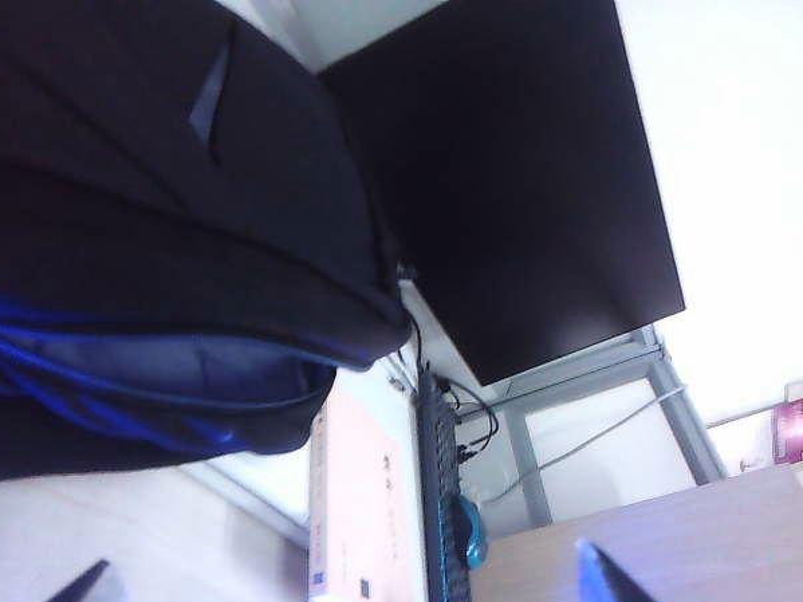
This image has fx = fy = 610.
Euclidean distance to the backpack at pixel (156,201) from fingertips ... 214 millimeters.
